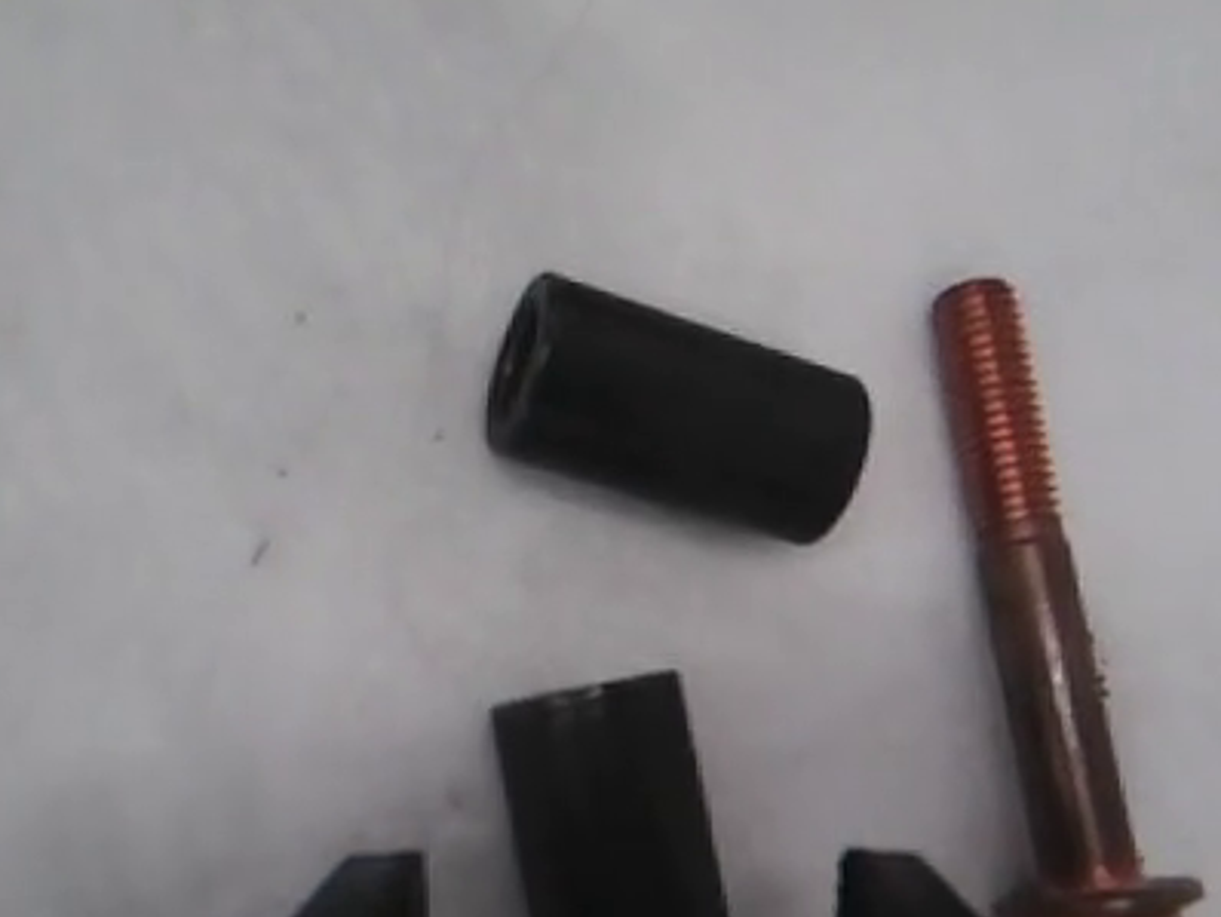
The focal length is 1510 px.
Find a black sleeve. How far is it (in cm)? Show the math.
Location: (615, 875)
Opposite edges: (526, 904), (719, 866)
Apparent span = √((719 - 526)² + (904 - 866)²) = 197 px
True span ≈ 1.7 cm
Depth = focal length · true span / apparent span = 1510 · 1.7 / 197 = 13.0 cm
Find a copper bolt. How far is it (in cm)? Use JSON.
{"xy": [1063, 660], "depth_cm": 14.9}
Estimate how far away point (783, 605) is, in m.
0.149
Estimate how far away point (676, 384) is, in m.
0.134
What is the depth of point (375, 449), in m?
0.137
